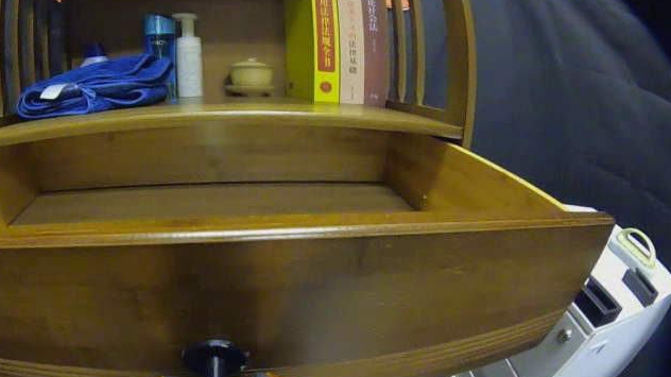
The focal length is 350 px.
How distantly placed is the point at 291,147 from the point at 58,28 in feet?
1.764

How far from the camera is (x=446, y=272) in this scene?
149 millimetres

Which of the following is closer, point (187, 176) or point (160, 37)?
point (187, 176)

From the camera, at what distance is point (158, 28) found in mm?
488

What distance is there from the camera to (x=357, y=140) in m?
0.450

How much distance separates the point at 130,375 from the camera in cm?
11.6

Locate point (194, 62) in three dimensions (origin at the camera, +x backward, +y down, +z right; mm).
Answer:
(-551, -269, -226)

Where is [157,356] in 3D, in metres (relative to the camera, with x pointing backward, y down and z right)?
(-0.117, 0.082, -0.072)

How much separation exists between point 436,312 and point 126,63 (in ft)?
1.555

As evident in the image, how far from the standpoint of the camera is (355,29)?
501mm

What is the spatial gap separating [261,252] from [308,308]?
0.036 m

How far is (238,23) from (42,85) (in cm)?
40.1

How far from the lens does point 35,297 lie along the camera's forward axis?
0.302ft

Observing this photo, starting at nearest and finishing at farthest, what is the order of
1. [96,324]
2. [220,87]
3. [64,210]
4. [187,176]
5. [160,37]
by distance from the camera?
[96,324] → [64,210] → [187,176] → [160,37] → [220,87]

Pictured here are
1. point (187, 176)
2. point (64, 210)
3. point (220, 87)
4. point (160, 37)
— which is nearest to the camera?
point (64, 210)

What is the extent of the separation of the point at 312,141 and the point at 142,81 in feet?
0.744

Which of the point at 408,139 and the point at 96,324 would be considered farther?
the point at 408,139

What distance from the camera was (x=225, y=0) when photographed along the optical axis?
57.7cm

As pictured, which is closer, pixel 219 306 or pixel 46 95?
pixel 219 306

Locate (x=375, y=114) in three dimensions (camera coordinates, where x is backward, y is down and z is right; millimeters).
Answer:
(-403, -99, 51)

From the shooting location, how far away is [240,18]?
0.600 m

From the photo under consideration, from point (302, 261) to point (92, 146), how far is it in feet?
1.182

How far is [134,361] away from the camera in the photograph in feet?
0.375
